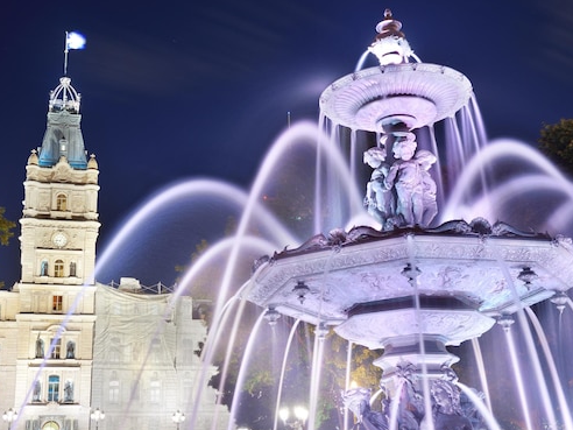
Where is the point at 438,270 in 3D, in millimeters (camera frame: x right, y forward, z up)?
(1623, 7794, -598)

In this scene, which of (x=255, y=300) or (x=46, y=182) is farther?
(x=46, y=182)

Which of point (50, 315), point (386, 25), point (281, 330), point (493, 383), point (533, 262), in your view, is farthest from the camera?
point (50, 315)

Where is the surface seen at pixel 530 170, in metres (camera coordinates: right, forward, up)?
(6.56, 19.75, 1.19)

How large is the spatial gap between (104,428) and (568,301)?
48379mm

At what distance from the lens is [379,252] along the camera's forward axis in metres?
7.43

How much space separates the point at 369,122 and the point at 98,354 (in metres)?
47.9

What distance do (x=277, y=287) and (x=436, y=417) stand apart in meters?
2.27

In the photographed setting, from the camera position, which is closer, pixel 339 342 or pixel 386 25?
pixel 386 25

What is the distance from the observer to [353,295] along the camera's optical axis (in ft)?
27.6

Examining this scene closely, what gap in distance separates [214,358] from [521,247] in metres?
20.6

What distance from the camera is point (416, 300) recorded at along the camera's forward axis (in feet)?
25.8

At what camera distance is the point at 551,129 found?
19375mm

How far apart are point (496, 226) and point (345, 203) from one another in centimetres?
1283

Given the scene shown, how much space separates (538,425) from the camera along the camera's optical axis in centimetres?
1716

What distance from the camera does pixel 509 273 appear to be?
7.99 meters

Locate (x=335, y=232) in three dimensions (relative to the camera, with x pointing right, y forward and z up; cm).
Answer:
(52, 768, -19)

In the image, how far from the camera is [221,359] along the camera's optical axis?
85.0 ft

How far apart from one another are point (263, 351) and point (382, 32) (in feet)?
47.8

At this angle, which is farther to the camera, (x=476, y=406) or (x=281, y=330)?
(x=281, y=330)

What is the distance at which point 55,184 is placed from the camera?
56238mm

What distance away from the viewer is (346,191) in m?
19.9

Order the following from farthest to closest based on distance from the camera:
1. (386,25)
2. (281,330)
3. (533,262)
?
1. (281,330)
2. (386,25)
3. (533,262)
